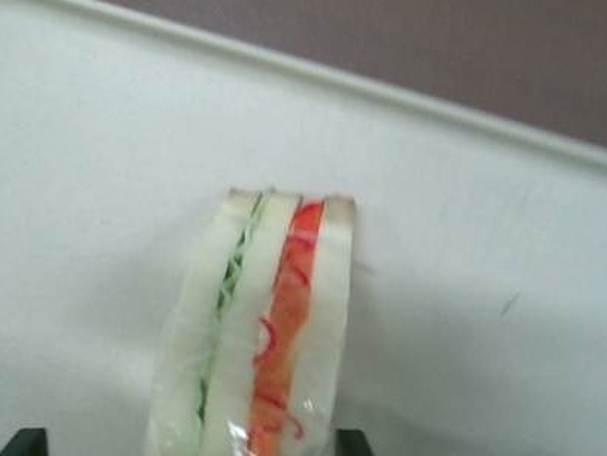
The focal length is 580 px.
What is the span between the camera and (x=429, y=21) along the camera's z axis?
0.213m

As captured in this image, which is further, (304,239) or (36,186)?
(36,186)

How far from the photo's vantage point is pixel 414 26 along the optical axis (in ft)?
0.697

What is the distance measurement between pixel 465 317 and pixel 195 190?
0.111 metres

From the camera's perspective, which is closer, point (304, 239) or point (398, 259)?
point (304, 239)

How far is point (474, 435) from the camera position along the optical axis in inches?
8.81

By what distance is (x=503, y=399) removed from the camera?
22.3 centimetres

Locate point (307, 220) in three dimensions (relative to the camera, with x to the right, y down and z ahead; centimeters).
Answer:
(0.1, -0.2, 19.9)

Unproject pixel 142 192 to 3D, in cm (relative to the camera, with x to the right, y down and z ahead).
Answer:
(-6.0, -1.3, 21.3)

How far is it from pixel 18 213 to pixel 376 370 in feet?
0.488

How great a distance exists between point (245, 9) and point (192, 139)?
5.0cm

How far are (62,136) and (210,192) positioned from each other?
0.195ft

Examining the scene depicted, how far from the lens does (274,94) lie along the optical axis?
0.212 metres

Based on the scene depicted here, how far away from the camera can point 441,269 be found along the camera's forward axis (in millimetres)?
219

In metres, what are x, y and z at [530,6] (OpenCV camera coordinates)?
(0.077, -0.076, 0.213)

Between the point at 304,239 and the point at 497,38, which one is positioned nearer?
the point at 304,239

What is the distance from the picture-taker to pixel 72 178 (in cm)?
21.2

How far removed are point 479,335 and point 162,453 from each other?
12.8 cm

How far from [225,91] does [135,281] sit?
0.257 feet

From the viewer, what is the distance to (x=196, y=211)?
21.4 cm

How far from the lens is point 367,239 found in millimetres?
217
